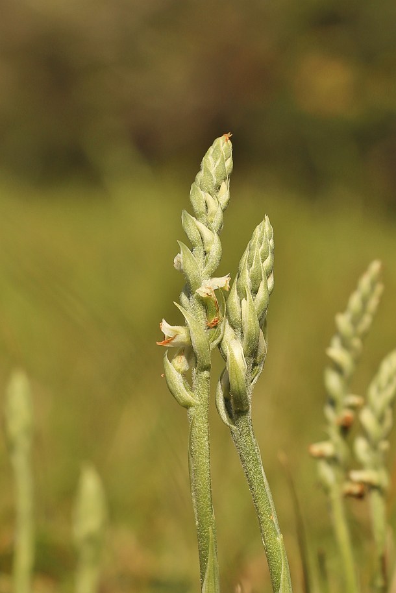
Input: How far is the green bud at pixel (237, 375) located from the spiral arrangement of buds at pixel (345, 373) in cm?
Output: around 7.8 cm
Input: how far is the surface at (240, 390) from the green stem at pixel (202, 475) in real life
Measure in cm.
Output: around 1.3 cm
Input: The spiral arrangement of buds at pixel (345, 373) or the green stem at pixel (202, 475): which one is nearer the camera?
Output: the green stem
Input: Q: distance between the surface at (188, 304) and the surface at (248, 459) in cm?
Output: around 2.4 cm
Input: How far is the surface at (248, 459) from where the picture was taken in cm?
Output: around 14.3 cm
